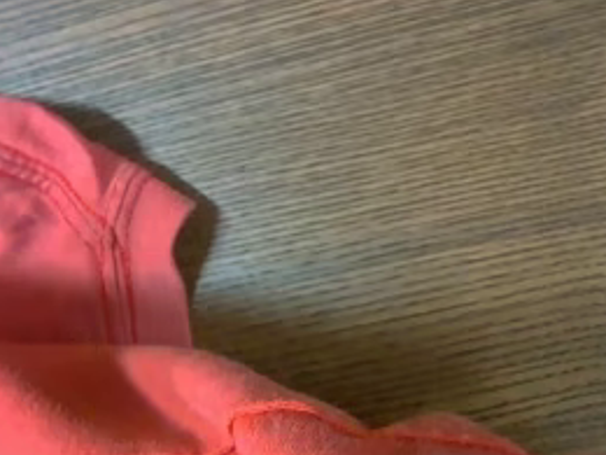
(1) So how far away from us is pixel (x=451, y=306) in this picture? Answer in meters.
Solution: 0.206 m
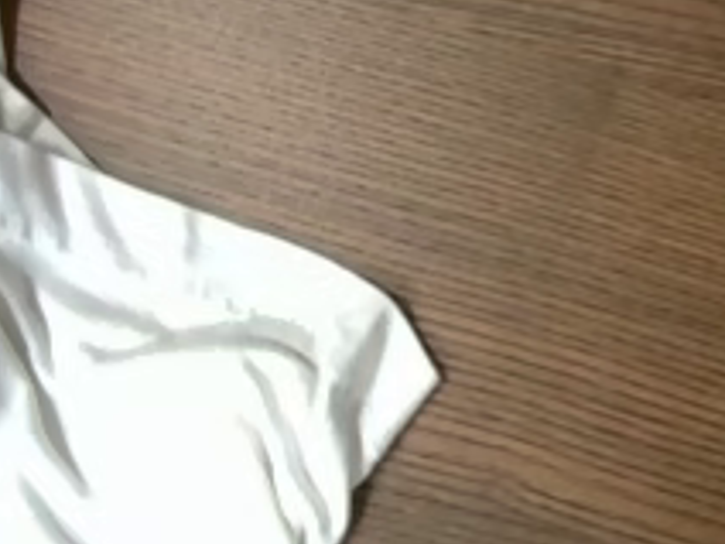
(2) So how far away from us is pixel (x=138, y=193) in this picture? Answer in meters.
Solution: 0.268 m
